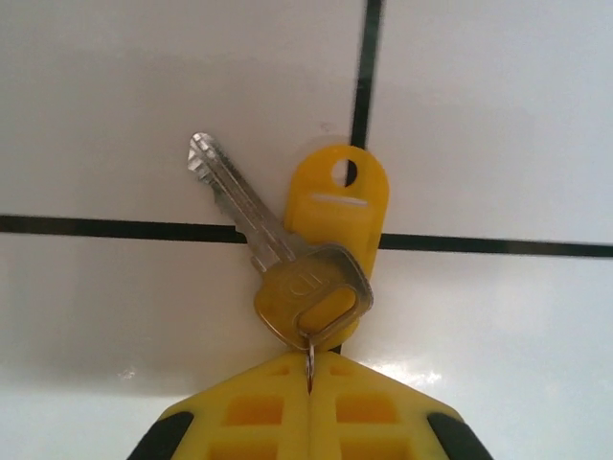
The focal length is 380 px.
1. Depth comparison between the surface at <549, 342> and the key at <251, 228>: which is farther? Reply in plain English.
That's the surface at <549, 342>.
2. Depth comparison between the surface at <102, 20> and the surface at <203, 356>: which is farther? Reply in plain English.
That's the surface at <203, 356>.
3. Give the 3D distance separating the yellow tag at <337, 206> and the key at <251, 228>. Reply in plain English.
Somewhere around 19 mm.
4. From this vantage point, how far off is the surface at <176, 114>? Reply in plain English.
I'd say 76 mm.
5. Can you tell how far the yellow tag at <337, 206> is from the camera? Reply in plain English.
83 mm from the camera.
